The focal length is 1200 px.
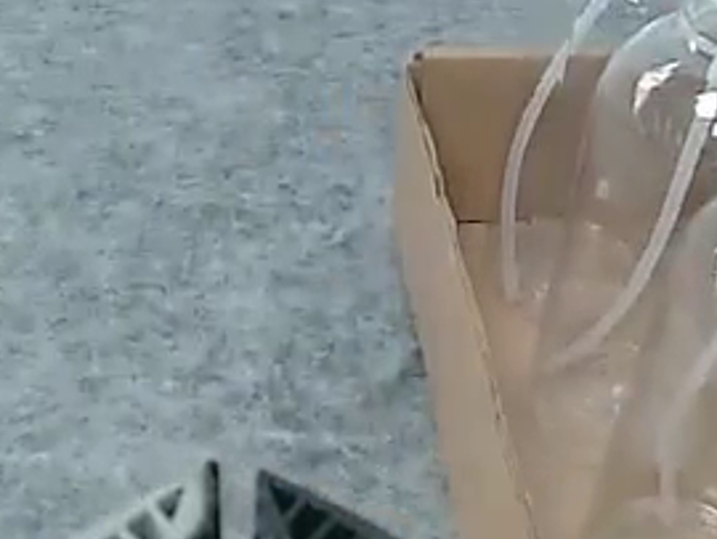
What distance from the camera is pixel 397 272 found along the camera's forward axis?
40.0 cm

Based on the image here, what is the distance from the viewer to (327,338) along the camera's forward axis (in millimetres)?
386

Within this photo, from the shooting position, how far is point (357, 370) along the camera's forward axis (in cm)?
37.9

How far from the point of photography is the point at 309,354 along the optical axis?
0.381m
